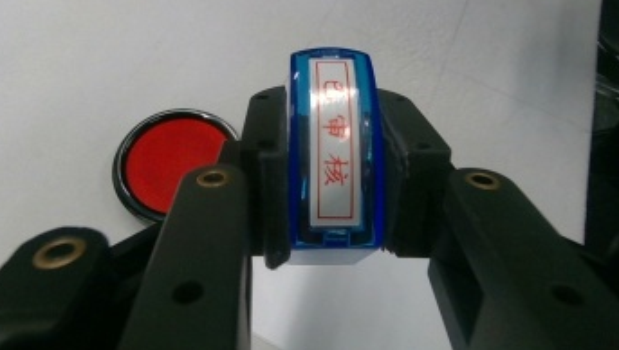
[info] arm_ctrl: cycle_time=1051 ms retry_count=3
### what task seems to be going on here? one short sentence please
the gripper seems to be picking up or moving a stamp, maybe to ink it or stamp something.

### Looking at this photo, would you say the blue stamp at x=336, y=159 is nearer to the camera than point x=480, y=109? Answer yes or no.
yes

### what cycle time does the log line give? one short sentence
the log line gives a cycle time of 1051 ms.

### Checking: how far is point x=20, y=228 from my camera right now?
Roughly 7.4 inches.

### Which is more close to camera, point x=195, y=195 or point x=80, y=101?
Point x=195, y=195.

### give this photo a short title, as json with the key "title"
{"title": "blue stamp in a black gripper beside a round red pad"}

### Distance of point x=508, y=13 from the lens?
The camera is 12.2 inches from point x=508, y=13.

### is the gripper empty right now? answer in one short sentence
no, it's holding something between its jaws.

